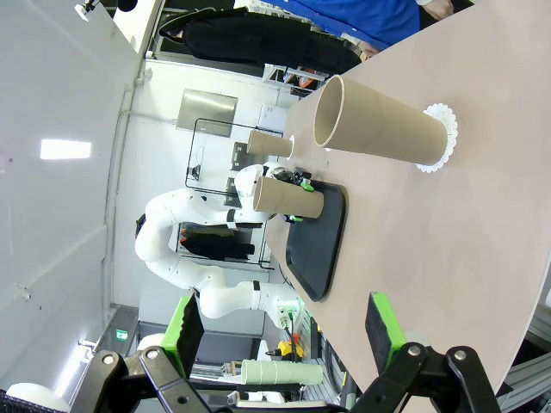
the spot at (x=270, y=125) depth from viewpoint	487.1 centimetres
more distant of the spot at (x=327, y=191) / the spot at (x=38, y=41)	the spot at (x=38, y=41)
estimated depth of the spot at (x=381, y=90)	53.4 centimetres
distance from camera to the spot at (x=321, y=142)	36.5 centimetres
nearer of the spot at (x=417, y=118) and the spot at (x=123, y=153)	the spot at (x=417, y=118)
